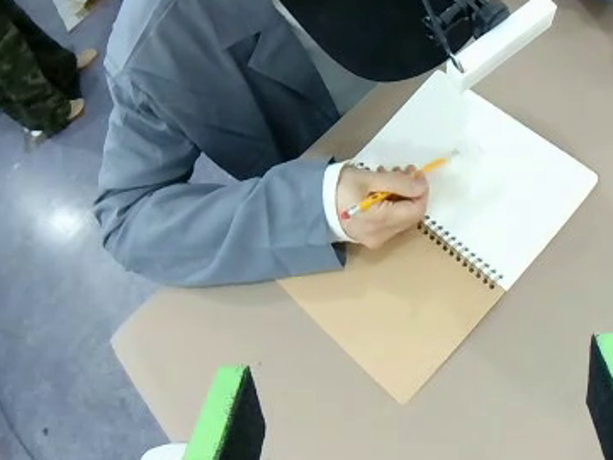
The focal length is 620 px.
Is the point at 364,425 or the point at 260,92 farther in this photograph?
the point at 260,92

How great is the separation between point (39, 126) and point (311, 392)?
1759mm

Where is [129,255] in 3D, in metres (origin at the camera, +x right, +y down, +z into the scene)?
(-0.191, 0.029, 0.647)

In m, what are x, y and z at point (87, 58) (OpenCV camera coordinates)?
(-0.824, -0.618, 2.125)

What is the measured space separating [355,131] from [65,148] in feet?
5.468

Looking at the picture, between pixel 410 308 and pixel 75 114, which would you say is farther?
pixel 75 114

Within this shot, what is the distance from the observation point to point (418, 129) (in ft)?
2.011

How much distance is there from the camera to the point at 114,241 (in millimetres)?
661

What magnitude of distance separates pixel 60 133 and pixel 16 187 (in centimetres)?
25.8

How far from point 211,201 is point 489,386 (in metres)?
0.319

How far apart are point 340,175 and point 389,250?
92 mm

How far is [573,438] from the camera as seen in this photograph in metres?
0.475

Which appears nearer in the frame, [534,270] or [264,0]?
[534,270]

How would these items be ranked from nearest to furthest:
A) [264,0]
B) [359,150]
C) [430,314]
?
1. [430,314]
2. [264,0]
3. [359,150]

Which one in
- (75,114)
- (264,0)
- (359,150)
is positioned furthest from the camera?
(75,114)

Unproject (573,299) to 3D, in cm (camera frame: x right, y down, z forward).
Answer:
(23.6, 6.5, 51.1)

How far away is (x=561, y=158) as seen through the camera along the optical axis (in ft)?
1.810

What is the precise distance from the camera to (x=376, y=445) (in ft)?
1.758

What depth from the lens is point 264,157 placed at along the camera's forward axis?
0.711 meters

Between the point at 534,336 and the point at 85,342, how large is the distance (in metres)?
1.524

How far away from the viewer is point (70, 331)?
178.0cm

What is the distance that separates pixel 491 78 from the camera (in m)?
0.604

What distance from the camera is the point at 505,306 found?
0.533 metres
